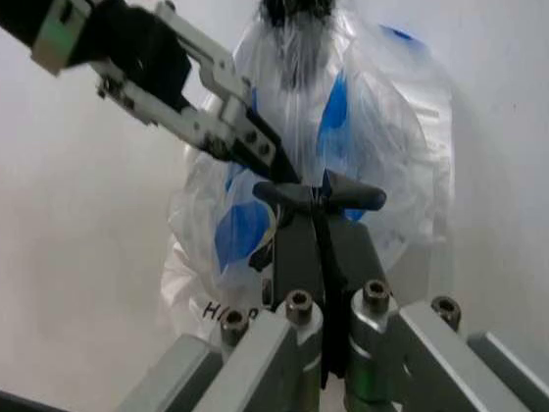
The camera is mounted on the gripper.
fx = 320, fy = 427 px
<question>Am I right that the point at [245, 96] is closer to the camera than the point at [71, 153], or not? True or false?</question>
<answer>true</answer>
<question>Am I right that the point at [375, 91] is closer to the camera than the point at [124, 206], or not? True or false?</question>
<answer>true</answer>
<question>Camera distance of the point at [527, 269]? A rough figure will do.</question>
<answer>Looks like 14in.</answer>
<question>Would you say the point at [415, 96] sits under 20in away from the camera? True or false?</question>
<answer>true</answer>
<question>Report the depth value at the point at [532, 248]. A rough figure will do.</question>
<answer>It's 14in away.</answer>
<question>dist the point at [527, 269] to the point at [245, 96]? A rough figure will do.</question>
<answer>Close to 14in.</answer>
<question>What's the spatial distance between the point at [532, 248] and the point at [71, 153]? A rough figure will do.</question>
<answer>I get 26in.</answer>
